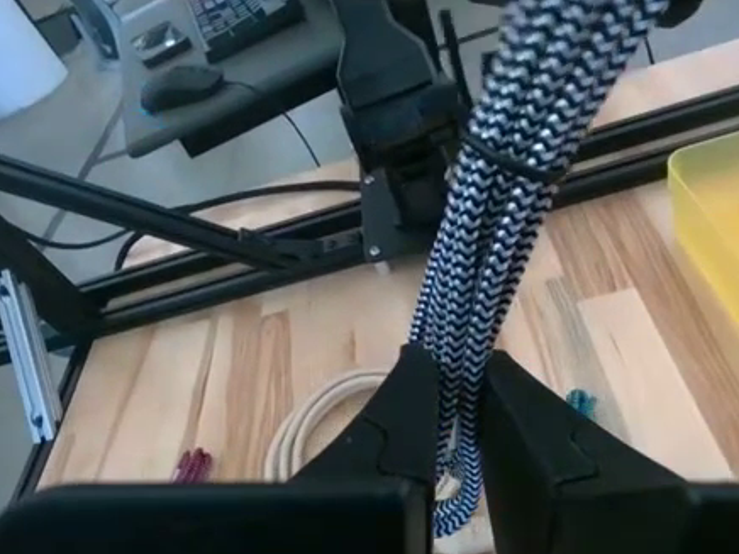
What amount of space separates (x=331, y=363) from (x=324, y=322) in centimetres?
4.4

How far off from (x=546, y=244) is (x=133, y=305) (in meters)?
0.391

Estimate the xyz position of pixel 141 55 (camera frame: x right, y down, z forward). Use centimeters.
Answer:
(-34.3, -33.6, 86.4)

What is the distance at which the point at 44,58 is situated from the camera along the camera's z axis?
11.313 feet

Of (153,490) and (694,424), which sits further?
(694,424)

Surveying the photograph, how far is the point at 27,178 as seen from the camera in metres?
0.434

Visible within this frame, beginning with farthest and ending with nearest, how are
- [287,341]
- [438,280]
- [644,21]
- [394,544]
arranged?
[287,341], [438,280], [644,21], [394,544]

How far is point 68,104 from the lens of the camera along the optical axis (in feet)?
10.607

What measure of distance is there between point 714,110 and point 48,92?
3.915 metres

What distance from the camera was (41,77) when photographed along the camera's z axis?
342.7cm

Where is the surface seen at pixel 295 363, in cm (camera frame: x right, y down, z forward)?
(-5.8, 6.9, 45.1)

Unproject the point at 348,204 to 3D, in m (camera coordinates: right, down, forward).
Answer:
(-0.019, -0.070, 0.538)

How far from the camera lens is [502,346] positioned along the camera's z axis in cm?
39.6

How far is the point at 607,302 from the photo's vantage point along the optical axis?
388mm

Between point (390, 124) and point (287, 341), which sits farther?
point (287, 341)

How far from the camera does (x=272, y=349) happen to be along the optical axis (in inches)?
18.52

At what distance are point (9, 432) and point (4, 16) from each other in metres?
3.543

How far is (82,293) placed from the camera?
0.546 metres

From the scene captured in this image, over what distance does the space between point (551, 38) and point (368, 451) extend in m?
0.057

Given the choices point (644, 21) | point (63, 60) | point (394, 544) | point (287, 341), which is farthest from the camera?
point (63, 60)

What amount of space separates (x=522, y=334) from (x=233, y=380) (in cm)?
23.5

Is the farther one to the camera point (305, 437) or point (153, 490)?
point (305, 437)

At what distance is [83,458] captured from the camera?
1.505 feet
